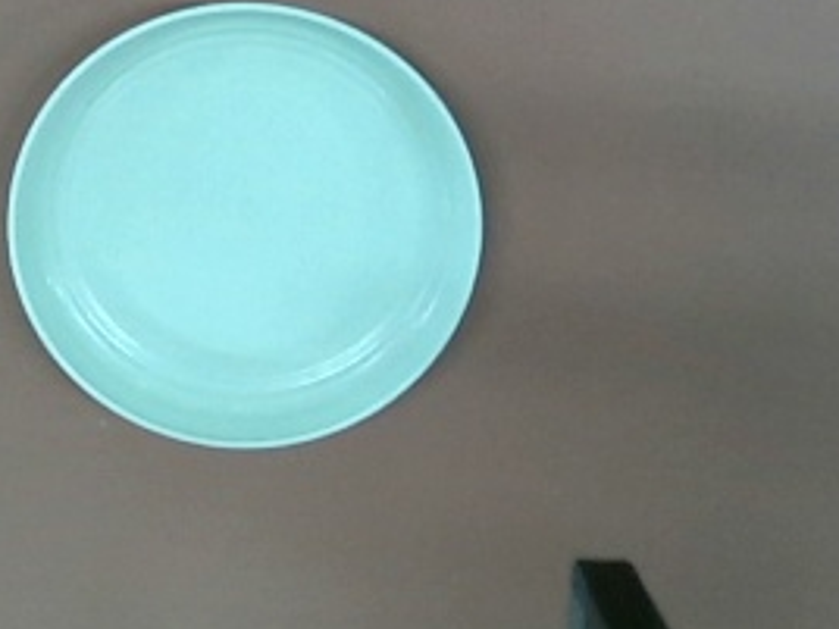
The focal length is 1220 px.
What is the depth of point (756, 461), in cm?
57.0
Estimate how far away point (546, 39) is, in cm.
51.4
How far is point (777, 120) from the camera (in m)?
0.526
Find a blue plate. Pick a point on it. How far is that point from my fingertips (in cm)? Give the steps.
Where the fingertips would meet: pixel (225, 586), depth ≈ 16.4 cm
Blue plate: pixel (245, 226), depth ≈ 53.2 cm
Ahead = object depth - fingertip depth = 53.2 - 16.4 = 36.8 cm
Right of the fingertips ≈ -1.5 cm
Down from the fingertips ≈ -2.4 cm
Distance = √(ahead² + right² + down²) = √(36.8² + (-1.5)² + (-2.4)²) = 36.9 cm
